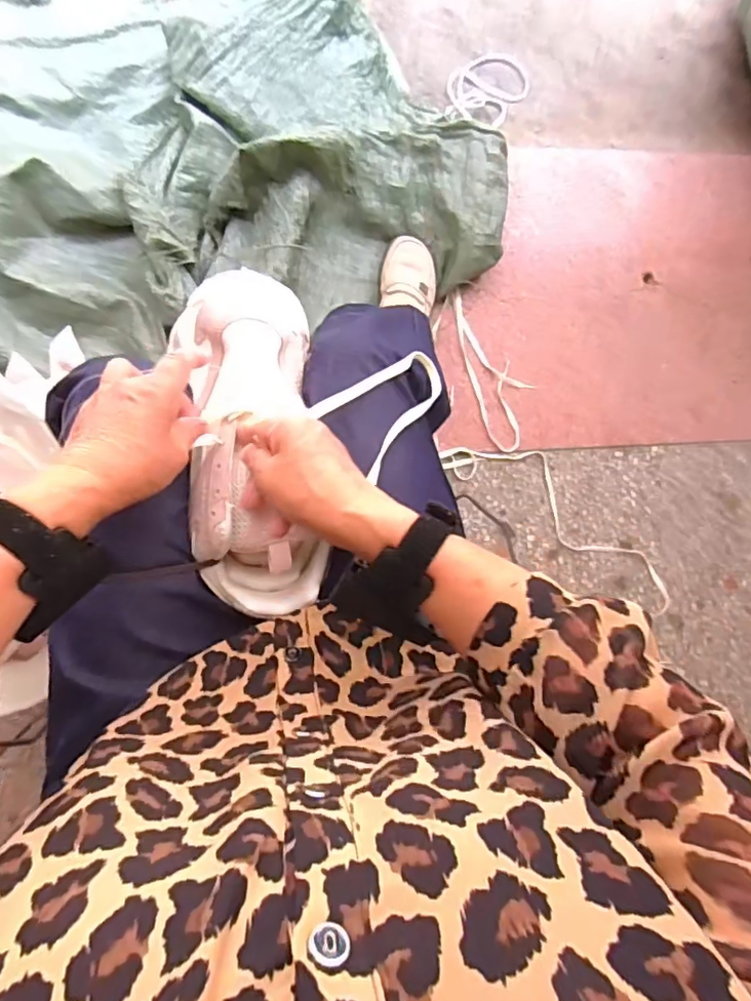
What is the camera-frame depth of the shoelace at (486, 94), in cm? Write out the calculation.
Opposite edges: (445, 91), (529, 91)
Actual size parallel to the image plane ~ 14.0 cm
Apparent size = 529 - 445 = 84 px
Focal length ~ 570 px
Depth = focal length * actual size / apparent size = 570 * 14.0 / 84 = 95.0 cm
